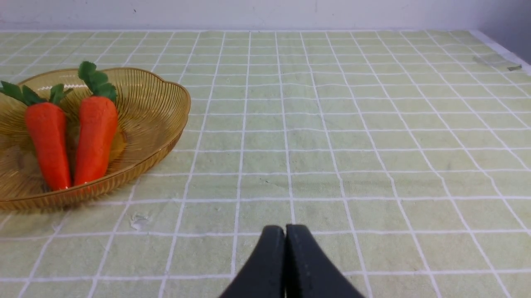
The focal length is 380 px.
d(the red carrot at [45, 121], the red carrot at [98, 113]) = 5.0 cm.
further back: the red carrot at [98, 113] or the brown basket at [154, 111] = The brown basket.
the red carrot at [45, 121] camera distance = 38.2 cm.
